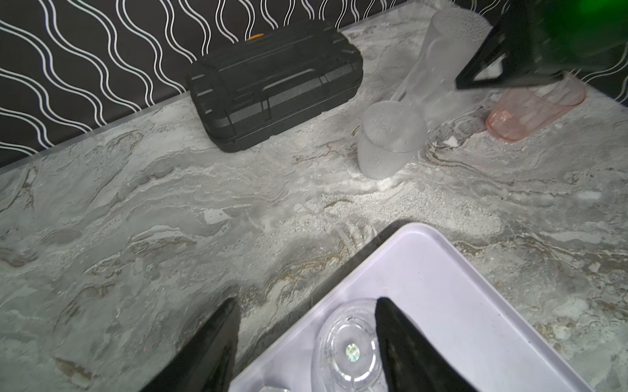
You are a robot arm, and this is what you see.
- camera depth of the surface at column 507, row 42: 19.1 cm
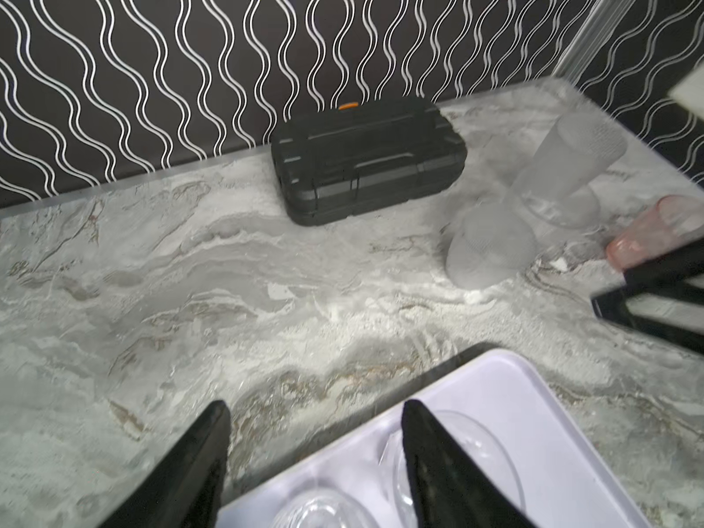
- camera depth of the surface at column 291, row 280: 35.4 cm
